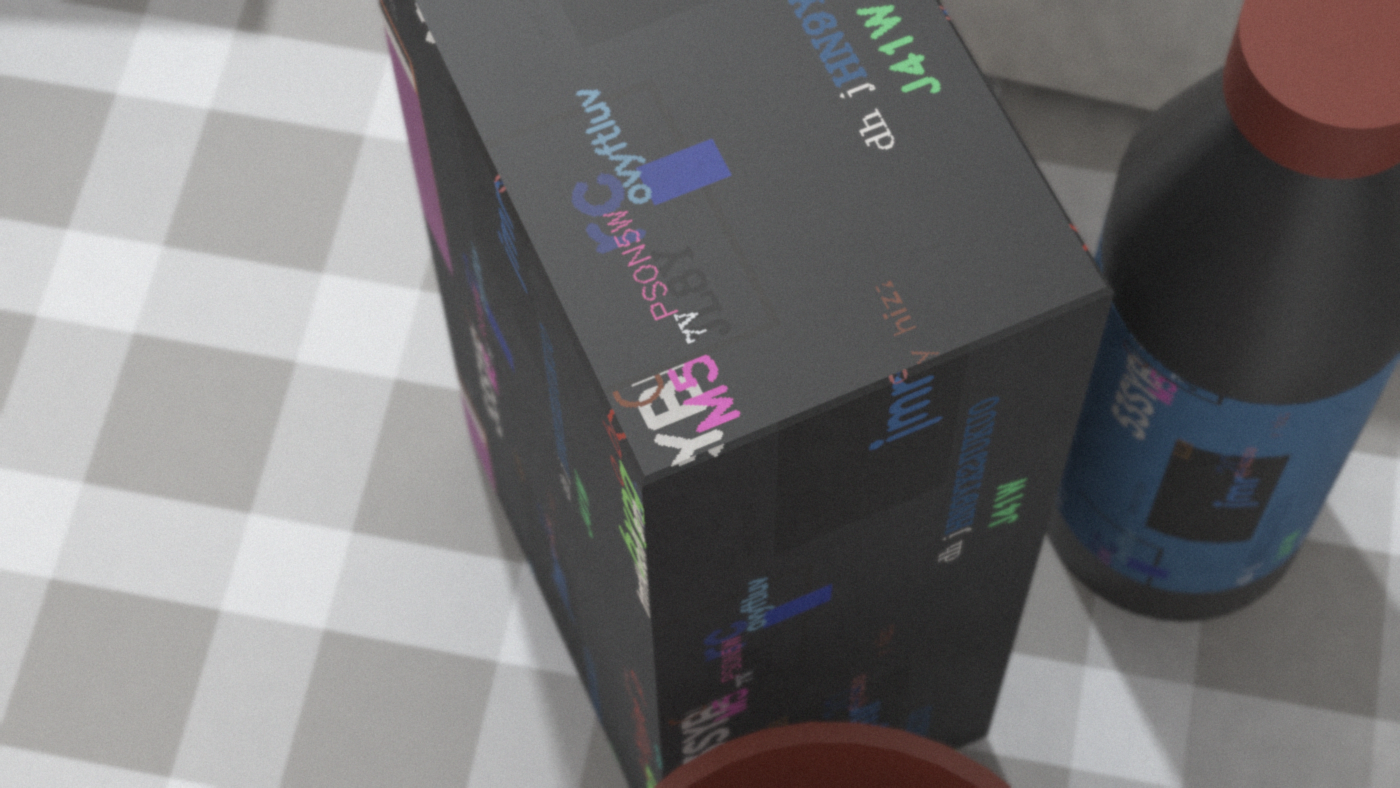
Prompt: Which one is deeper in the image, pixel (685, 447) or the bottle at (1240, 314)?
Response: bottle at (1240, 314)

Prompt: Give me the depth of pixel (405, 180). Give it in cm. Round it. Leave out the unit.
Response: 52

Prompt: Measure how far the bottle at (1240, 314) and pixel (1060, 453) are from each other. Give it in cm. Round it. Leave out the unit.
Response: 4

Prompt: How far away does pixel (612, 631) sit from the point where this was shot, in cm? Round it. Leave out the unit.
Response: 39

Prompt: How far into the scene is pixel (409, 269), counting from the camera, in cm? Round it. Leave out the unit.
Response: 51

